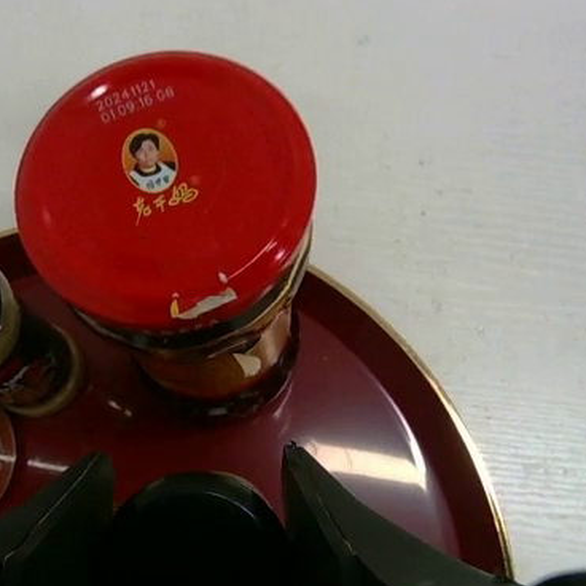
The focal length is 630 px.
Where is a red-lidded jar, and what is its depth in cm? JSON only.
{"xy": [167, 179], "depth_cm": 13.1}
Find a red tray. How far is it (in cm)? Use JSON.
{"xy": [365, 406], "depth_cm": 25.2}
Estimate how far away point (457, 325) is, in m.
0.259
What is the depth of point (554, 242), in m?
0.263
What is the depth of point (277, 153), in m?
0.130
